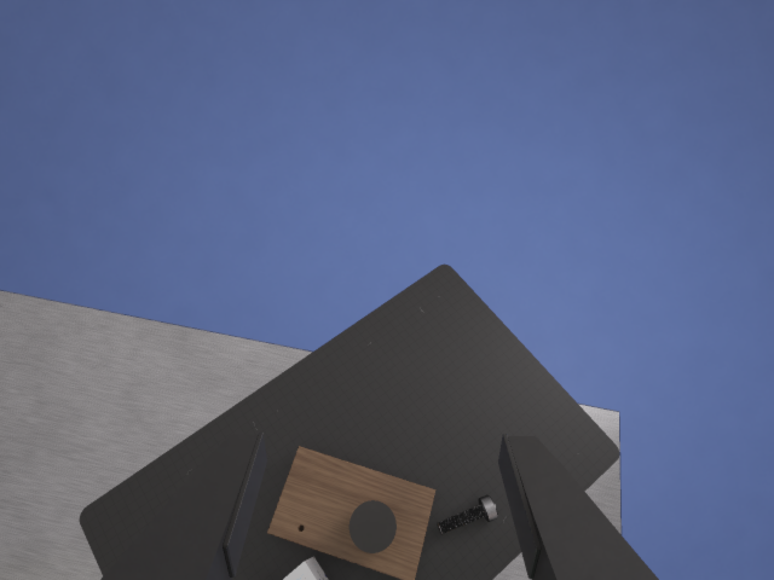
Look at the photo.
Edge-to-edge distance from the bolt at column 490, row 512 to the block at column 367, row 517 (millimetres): 9
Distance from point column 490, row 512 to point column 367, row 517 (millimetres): 126
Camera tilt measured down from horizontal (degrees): 64
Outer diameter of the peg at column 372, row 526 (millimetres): 40
